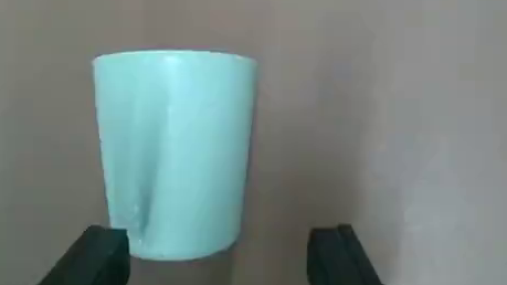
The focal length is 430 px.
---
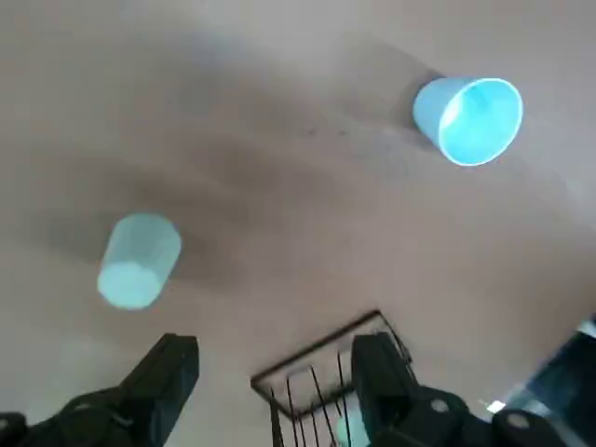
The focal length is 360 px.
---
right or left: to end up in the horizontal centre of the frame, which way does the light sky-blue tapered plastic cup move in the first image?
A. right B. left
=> A
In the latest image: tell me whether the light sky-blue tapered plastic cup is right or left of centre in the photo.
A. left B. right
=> B
